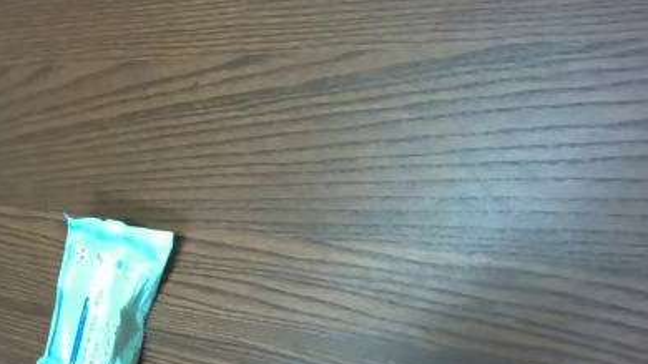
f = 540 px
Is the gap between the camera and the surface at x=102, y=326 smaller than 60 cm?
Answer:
yes
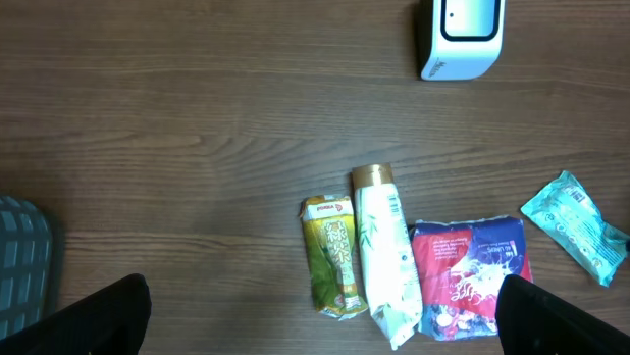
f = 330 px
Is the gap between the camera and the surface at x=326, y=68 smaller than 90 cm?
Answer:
yes
